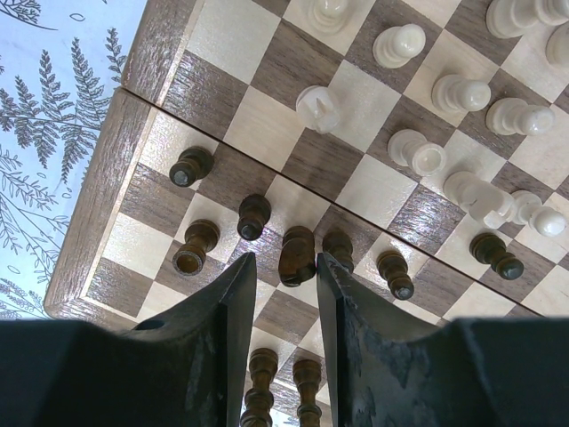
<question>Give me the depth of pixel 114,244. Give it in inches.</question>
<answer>about 7.3 inches</answer>
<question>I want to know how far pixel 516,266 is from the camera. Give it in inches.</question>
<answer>about 6.1 inches</answer>
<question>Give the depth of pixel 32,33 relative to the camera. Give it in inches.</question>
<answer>about 6.7 inches</answer>
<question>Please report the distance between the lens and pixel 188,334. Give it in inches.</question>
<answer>about 2.6 inches</answer>
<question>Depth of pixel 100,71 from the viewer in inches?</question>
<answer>about 6.9 inches</answer>
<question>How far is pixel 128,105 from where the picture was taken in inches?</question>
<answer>about 6.2 inches</answer>
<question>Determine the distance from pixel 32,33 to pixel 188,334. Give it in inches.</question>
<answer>about 7.4 inches</answer>
